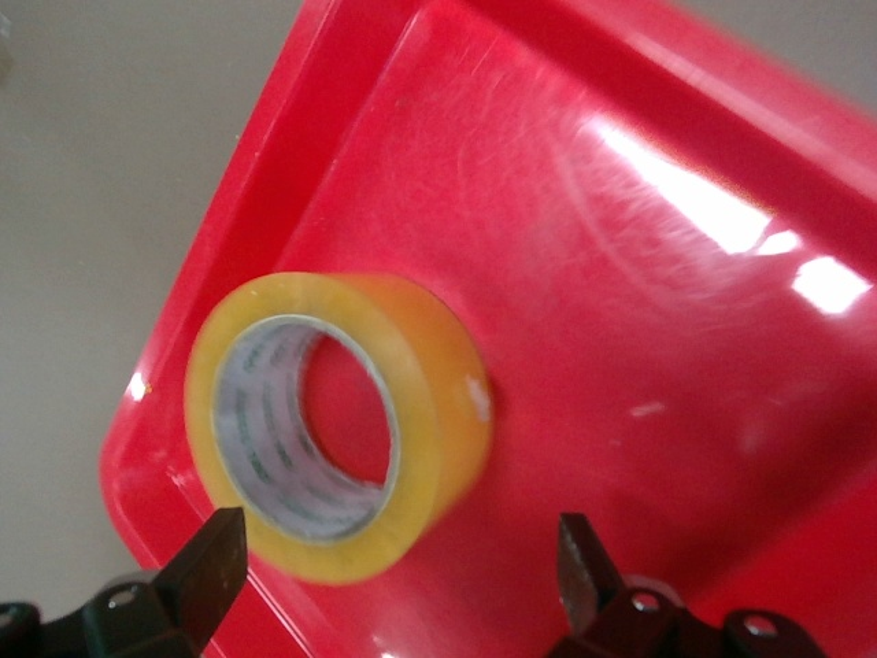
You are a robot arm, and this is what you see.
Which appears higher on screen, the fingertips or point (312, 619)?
The fingertips.

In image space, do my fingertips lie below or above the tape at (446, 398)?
Below.

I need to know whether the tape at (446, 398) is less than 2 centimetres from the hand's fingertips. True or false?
False.

